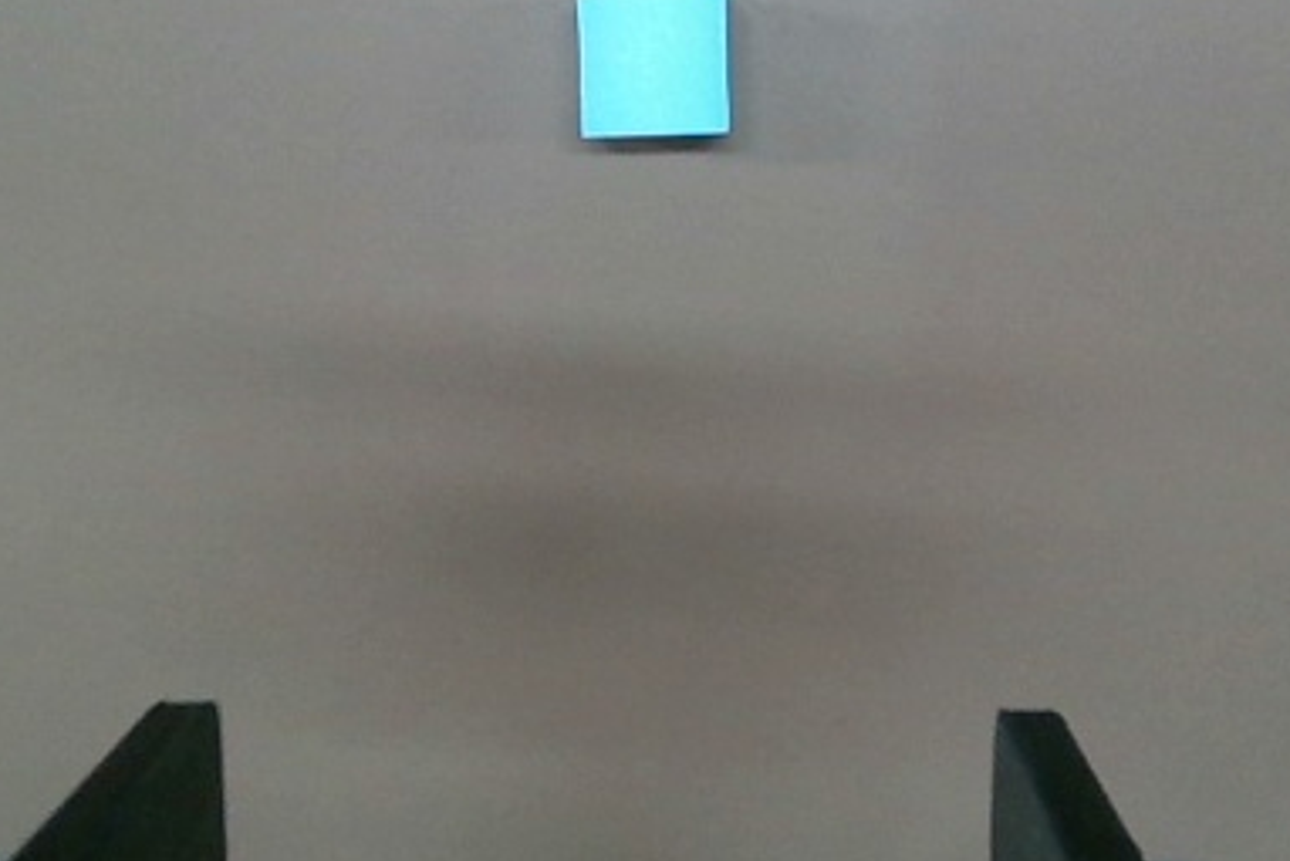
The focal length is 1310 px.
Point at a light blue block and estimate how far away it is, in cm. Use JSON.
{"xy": [653, 38], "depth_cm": 56.0}
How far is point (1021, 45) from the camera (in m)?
0.580
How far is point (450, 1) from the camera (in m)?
0.578
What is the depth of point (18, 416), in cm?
61.0
